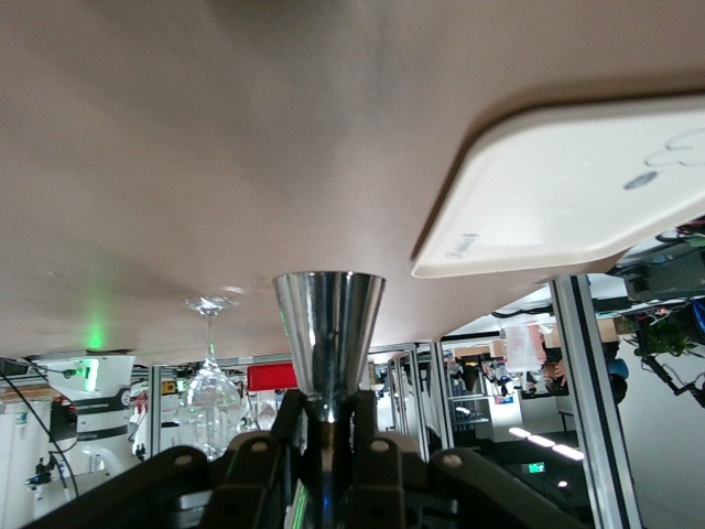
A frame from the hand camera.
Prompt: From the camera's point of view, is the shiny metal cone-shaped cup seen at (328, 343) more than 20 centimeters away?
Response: no

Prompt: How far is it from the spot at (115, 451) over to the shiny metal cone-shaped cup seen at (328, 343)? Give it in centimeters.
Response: 117.5 centimeters

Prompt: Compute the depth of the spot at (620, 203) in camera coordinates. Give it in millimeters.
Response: 339 millimeters

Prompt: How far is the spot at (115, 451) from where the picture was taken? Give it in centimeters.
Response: 105.7 centimeters

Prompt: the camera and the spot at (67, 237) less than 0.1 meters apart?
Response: no

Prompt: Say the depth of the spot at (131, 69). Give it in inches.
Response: 6.0 inches

